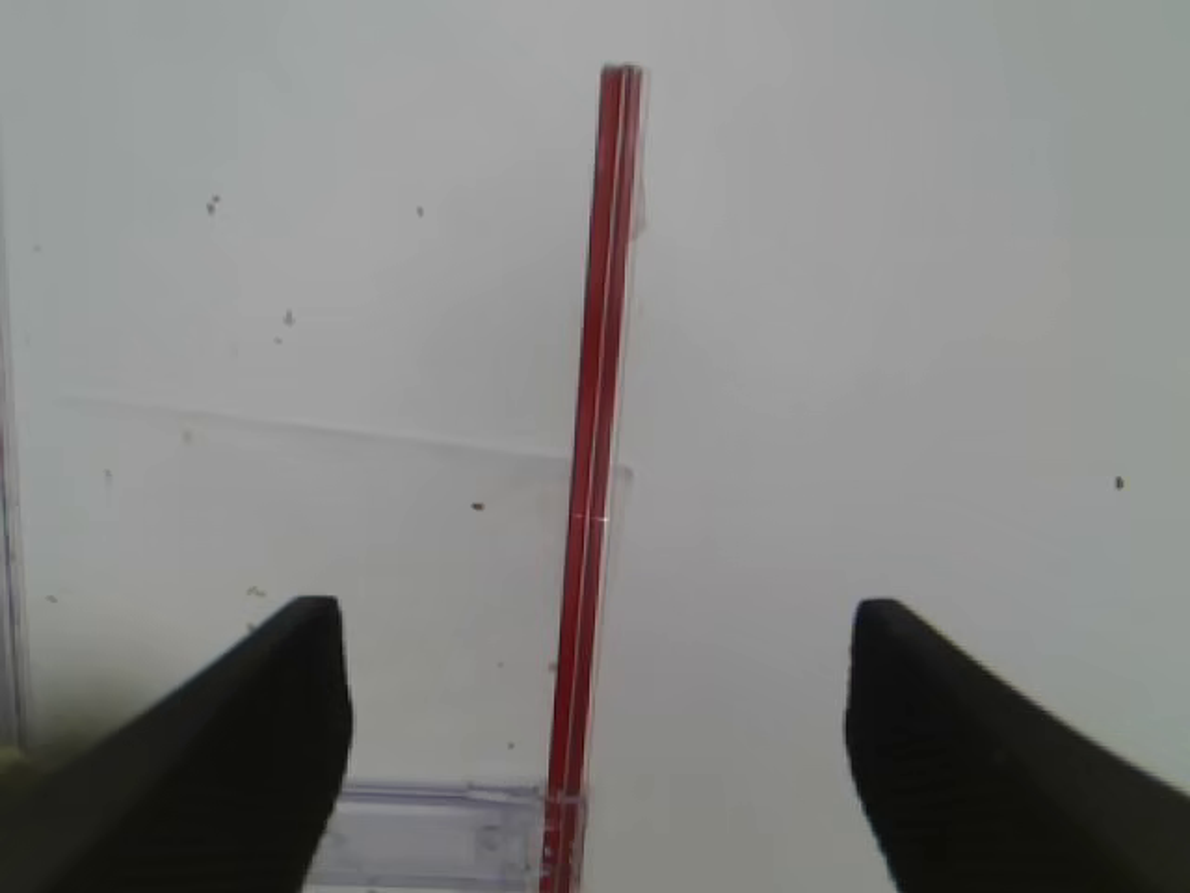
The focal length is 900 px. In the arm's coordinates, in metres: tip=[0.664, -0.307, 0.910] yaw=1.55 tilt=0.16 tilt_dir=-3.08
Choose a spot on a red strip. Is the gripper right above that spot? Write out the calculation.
Red strip: pixel (621, 82)
Spot straight below the gripper: (602, 431)
Error right in the image: about 0.004 m
Error up in the image: about 0.093 m
Image right, in the arm's axes = (cos(yaw), sin(yaw)) = (cos(1.55), sin(1.55)) = (0.021, 1.000)
Image up, in the arm's axes = (-sin(yaw), cos(yaw)) = (-1.000, 0.021)
Move = error right * image right + error up * image up = 0.004 * (0.021, 1.000) + 0.093 * (-1.000, 0.021) = (-0.093, 0.006) m
Goal = tip + move = (0.664, -0.307) + (-0.093, 0.006) = (0.571, -0.301) m
Length of the move = sqrt((-0.093)^2 + 0.006^2) = 0.093 m
Lined up (within 0.02 m)? 0.093 >= 0.02, so no
